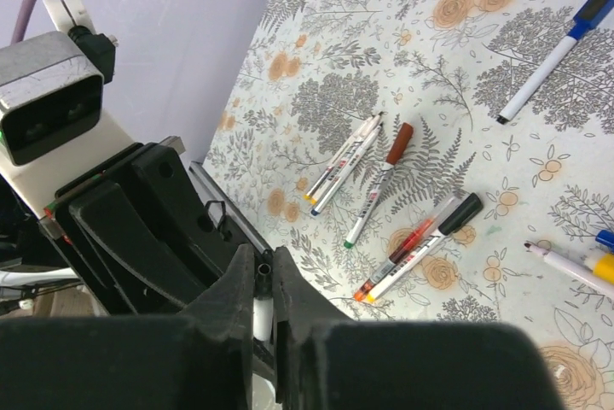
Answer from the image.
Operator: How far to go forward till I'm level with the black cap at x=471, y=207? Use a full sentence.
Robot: Measured along the approach axis, the fingertips are short of the black cap at x=471, y=207 by 11.2 centimeters.
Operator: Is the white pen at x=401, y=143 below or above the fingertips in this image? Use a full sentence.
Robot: In the image, the white pen at x=401, y=143 is above the fingertips.
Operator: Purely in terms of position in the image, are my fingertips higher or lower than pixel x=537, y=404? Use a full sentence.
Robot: In the image, the fingertips appear higher than pixel x=537, y=404.
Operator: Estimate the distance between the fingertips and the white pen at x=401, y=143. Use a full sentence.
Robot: The gap from the gripper tips to the white pen at x=401, y=143 is around 26.5 centimeters.
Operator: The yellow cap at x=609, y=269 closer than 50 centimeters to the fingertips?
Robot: yes
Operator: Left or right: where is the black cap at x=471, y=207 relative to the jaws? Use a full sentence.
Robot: With respect to the fingers, the black cap at x=471, y=207 is located on the right.
